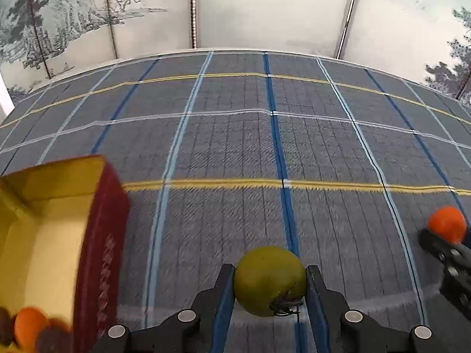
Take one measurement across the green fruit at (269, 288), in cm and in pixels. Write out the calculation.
True size ≈ 3.5 cm
Edge pixels: (269, 245), (269, 317)
Size in pixels = 317 - 245 = 72 px
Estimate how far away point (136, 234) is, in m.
0.164
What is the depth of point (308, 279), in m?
0.103
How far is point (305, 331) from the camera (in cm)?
13.8
